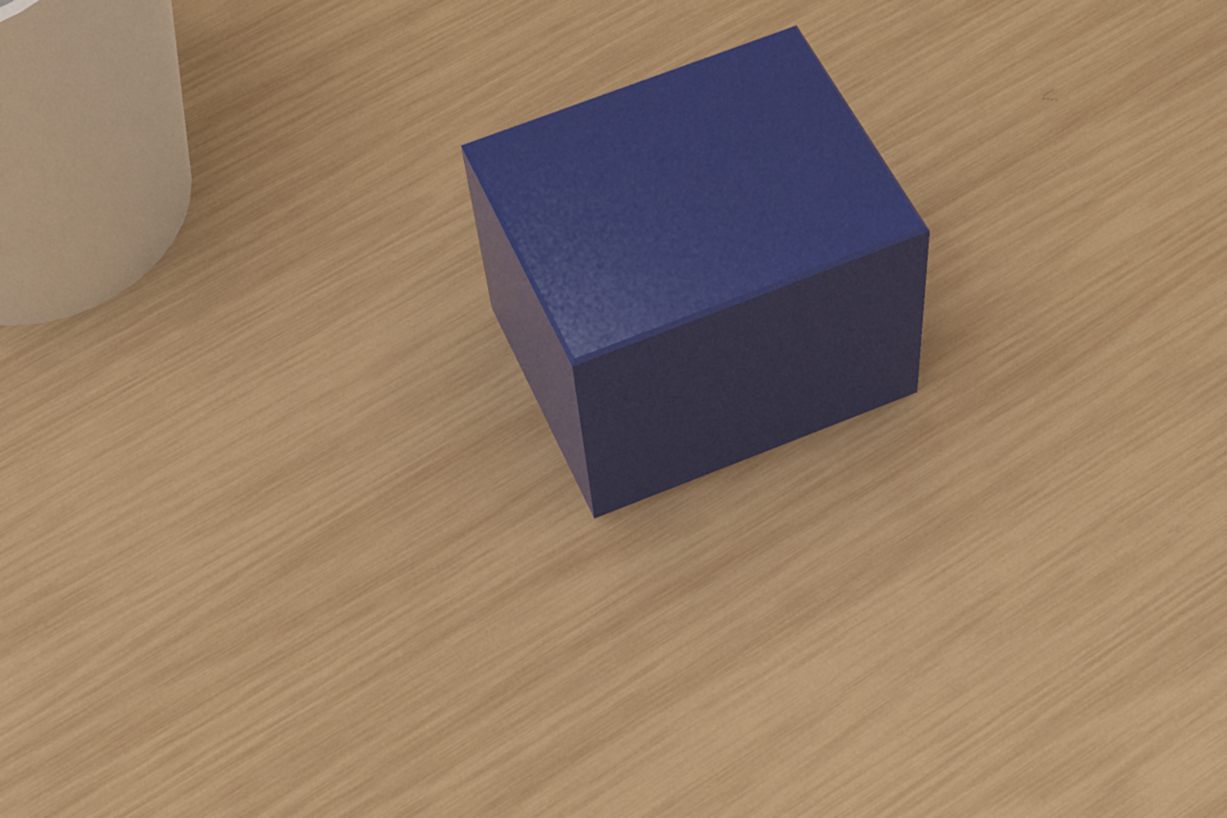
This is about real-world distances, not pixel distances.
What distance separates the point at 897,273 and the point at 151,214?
15.0 centimetres

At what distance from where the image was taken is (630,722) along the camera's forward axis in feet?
1.281

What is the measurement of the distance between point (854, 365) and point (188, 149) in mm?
155

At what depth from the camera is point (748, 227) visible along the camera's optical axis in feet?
1.264

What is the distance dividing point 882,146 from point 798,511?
89mm

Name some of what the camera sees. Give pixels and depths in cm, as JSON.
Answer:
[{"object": "box", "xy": [700, 267], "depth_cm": 38.1}]

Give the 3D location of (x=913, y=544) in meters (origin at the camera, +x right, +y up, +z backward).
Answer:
(0.054, -0.025, -0.406)

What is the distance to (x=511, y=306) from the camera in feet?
1.360

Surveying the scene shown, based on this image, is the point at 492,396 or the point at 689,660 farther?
the point at 492,396

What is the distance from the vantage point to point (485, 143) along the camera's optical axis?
40.0 cm

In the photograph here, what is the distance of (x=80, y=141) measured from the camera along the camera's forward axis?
0.406m

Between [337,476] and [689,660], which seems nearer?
[689,660]

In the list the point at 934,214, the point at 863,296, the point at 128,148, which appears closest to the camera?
the point at 863,296

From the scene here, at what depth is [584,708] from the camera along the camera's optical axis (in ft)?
1.288

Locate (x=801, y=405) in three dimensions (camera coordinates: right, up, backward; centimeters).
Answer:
(3.4, 0.1, -41.1)

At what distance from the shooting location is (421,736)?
392 mm

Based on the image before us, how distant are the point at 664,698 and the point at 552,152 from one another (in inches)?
3.87

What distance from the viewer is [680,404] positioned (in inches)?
15.53
